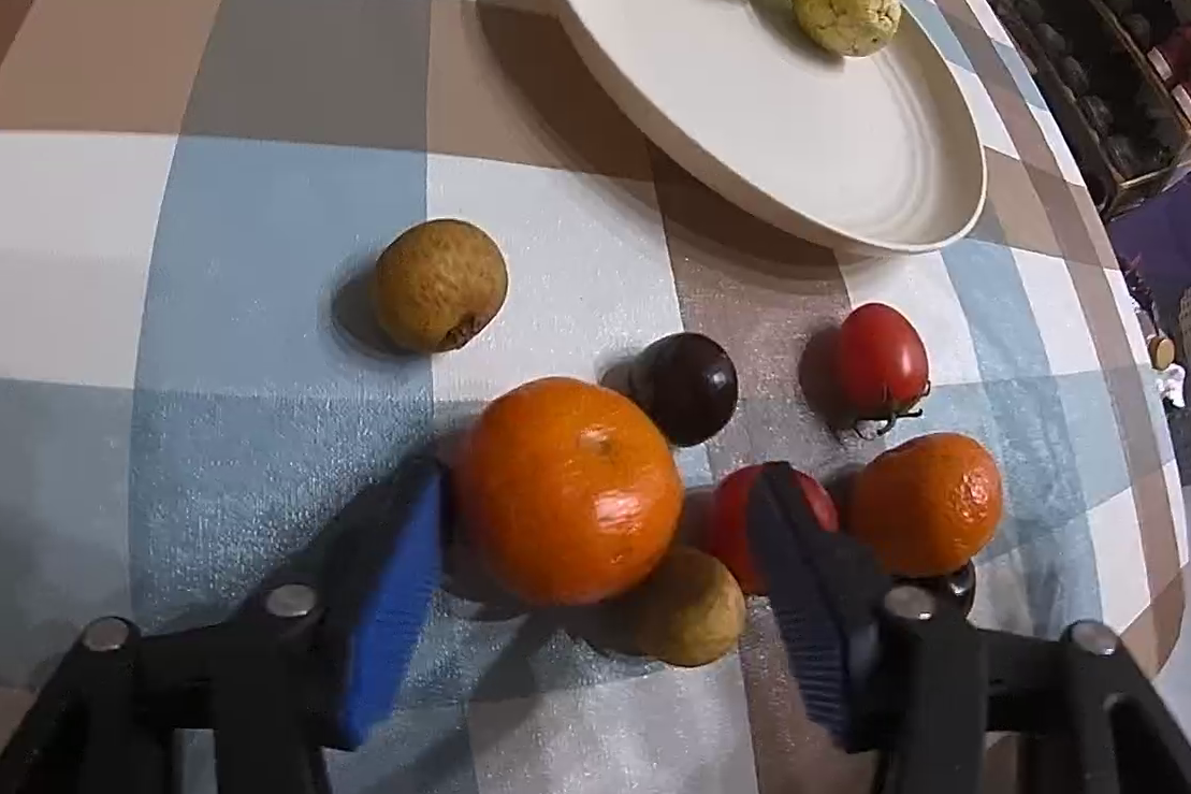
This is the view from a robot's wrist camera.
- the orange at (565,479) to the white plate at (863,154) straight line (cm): 19.5
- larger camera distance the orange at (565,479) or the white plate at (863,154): white plate
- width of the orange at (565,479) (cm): 3.7
